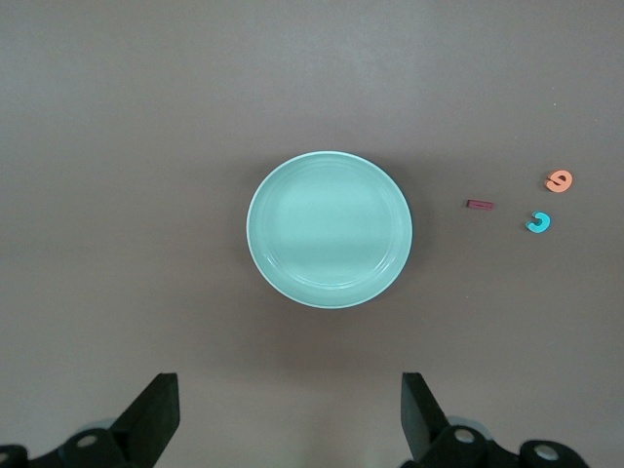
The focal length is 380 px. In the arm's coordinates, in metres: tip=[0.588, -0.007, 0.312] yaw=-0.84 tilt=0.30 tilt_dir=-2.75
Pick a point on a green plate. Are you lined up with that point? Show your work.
Green plate: at (330, 219)
Spot straight below the gripper: (332, 196)
Error right in the image ≈ -0.002 m
Error up in the image ≈ -0.029 m
Image right, in the arm's axes = (cos(yaw), sin(yaw)) = (cos(-0.84), sin(-0.84)) = (0.667, -0.745)
Image up, in the arm's axes = (-sin(yaw), cos(yaw)) = (0.745, 0.667)
Move = error right × image right + error up × image up = -0.002 × (0.667, -0.745) + (-0.029) × (0.745, 0.667) = (-0.023, -0.018) m
Goal = tip + move = (0.588, -0.007) + (-0.023, -0.018) = (0.565, -0.025) m
Length of the move = √((-0.023)² + (-0.018)²) = 0.029 m
Lined up (within 0.02 m)? 0.029 ≥ 0.02, so no
